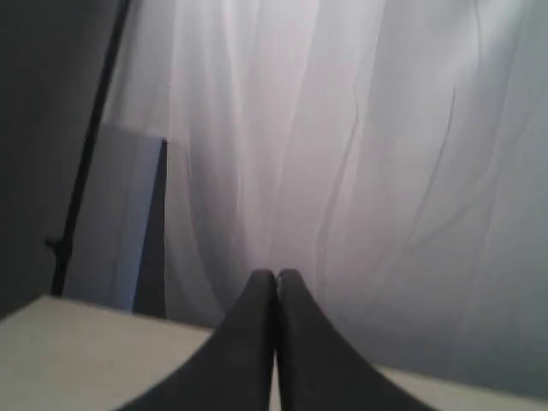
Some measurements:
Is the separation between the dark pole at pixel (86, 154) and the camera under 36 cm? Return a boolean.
false
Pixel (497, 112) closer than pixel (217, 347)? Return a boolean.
false
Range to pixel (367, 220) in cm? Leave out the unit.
81.6
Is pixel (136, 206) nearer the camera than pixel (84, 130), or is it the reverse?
pixel (84, 130)
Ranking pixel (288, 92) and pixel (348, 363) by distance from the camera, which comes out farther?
pixel (288, 92)
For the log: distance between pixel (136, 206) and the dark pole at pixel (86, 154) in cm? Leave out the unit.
30.5
